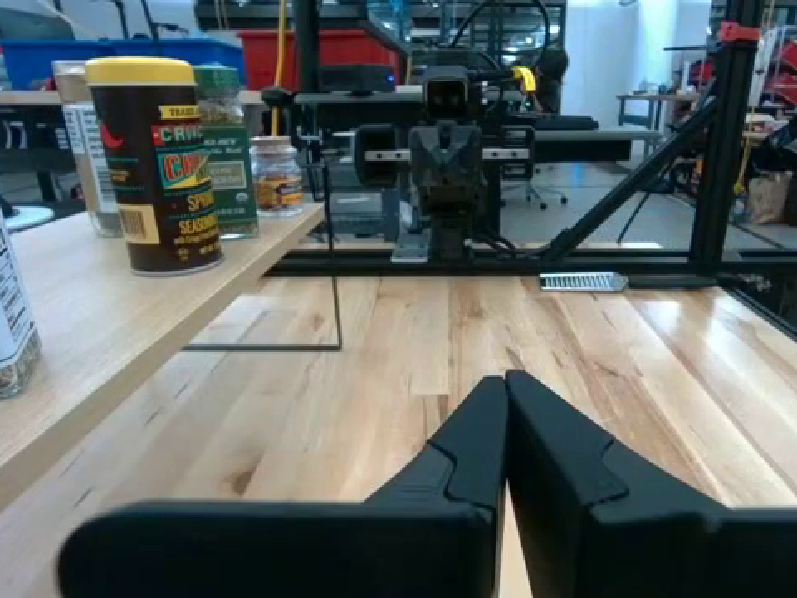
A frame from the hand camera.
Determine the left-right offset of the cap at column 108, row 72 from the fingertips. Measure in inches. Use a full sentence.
The TCP must translate sideways to align with the cap at column 108, row 72, by 7.3 in to the left.
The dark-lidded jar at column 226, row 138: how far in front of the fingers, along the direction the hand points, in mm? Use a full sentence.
Counting only the direction the gripper points, the dark-lidded jar at column 226, row 138 is ahead of the jaw tips by 273 mm.
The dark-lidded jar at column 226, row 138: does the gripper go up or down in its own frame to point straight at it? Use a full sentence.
In the gripper frame, the vertical direction toward the dark-lidded jar at column 226, row 138 is up.
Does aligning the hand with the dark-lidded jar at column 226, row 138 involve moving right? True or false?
false
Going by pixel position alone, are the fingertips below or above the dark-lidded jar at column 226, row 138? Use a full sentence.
The fingertips appear below the dark-lidded jar at column 226, row 138 in the image.
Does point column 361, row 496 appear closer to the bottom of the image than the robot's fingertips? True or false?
True.
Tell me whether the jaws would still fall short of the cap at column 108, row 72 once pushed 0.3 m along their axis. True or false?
false
